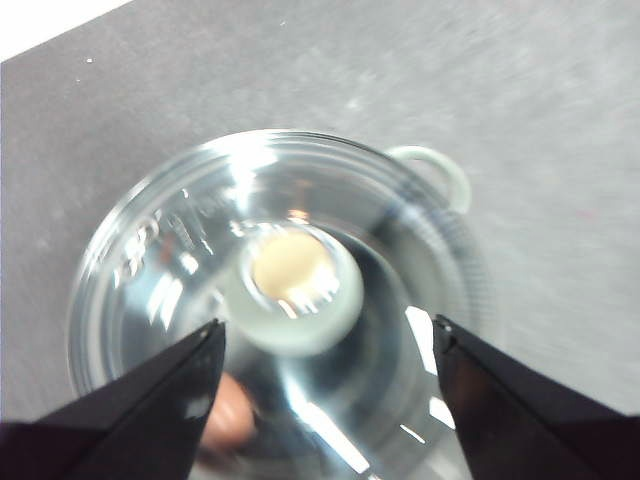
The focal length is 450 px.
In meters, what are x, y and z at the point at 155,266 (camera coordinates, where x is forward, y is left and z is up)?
(0.297, 0.112, -0.017)

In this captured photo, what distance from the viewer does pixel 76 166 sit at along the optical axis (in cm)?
45.5

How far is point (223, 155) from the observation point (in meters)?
0.302

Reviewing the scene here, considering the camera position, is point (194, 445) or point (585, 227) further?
point (585, 227)

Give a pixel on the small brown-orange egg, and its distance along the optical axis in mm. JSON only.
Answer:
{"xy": [228, 420], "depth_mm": 302}

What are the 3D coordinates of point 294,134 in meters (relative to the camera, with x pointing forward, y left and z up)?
(0.303, 0.022, 0.071)

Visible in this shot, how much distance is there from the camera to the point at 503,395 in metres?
0.090

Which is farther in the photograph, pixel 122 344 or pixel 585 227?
pixel 585 227

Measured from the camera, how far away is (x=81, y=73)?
1.641ft

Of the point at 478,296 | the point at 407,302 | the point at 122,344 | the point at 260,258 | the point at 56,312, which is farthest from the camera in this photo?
the point at 56,312

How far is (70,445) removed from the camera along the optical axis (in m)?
0.066

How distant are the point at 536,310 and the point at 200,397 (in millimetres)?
384

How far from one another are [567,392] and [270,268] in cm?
14.9

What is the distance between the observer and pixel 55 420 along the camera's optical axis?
78 mm

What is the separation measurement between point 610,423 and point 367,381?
0.936 ft

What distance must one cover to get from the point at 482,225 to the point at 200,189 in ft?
0.931

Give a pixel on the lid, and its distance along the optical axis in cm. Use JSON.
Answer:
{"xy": [179, 251], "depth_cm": 31.0}

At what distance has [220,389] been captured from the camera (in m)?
0.305

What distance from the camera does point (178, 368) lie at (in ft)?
0.326
